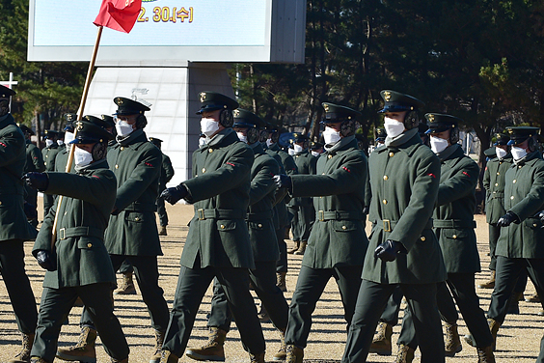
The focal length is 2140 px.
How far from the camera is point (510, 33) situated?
217 feet

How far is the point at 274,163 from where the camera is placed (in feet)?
52.6

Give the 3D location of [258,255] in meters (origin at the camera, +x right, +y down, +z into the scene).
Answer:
(-0.10, 0.58, 16.73)

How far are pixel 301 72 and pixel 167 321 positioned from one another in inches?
2509

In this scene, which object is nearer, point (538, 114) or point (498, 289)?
point (498, 289)

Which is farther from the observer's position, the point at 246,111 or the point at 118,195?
the point at 246,111

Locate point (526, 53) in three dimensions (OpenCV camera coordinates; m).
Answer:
(7.80, -3.92, 65.57)

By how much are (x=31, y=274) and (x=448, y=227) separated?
1135cm

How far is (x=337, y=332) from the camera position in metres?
19.1

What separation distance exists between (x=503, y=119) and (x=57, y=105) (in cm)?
1577

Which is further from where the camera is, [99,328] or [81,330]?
[81,330]

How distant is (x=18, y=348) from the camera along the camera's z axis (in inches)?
657

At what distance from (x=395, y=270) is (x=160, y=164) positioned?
2.92 meters

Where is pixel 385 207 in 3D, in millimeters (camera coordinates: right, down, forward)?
(672, 152, 12697)

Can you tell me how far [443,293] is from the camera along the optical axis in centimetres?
1606

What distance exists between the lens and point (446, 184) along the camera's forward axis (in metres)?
16.0

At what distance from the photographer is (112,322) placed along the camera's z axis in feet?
43.5

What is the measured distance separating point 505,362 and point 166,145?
140 ft

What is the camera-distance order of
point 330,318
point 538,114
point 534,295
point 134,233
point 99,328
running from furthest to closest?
point 538,114, point 534,295, point 330,318, point 134,233, point 99,328

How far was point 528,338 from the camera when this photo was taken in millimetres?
19020

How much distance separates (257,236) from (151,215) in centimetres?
94

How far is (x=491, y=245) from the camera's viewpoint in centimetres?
2484

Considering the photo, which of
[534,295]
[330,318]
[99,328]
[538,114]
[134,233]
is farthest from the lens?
[538,114]
